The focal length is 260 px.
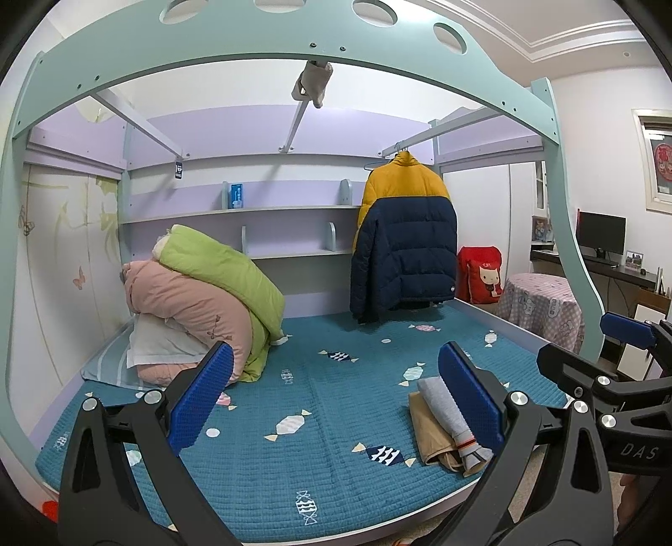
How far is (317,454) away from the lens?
53.9 centimetres

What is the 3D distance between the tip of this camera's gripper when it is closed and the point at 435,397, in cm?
58.0

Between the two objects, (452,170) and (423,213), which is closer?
(423,213)

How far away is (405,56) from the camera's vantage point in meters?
0.418

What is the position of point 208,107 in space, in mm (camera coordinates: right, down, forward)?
(-687, -884, 1057)

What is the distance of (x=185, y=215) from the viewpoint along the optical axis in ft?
3.599

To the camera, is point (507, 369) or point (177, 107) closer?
point (507, 369)

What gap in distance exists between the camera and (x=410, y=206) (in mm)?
1132

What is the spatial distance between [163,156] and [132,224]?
1.354 feet

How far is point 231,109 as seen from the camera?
1.087 m

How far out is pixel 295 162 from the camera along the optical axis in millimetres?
1287

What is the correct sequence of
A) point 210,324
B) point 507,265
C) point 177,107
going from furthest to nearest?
point 507,265, point 177,107, point 210,324

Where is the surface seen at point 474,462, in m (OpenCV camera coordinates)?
(0.316, 0.432, 0.393)

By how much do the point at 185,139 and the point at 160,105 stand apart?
327 mm

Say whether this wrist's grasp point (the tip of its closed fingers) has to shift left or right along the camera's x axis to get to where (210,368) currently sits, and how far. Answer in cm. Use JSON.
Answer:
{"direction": "left", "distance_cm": 5.2}

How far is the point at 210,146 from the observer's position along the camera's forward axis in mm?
1110

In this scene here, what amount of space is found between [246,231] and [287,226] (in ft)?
0.694

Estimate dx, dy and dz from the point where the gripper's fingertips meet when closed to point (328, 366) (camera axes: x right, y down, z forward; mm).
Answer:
(-25, 339, 835)

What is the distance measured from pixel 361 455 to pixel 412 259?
2.918ft

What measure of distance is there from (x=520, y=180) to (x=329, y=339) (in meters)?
1.909

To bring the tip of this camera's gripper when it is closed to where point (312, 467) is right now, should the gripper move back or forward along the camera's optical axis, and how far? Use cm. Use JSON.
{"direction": "forward", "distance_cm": 36.3}

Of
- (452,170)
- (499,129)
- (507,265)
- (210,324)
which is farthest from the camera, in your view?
(507,265)

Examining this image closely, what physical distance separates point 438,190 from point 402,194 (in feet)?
0.660

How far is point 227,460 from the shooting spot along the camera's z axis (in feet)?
1.585

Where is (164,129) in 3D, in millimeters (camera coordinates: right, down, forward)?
(-921, -766, 1000)

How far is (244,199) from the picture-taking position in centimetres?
124.5

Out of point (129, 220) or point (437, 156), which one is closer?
point (129, 220)
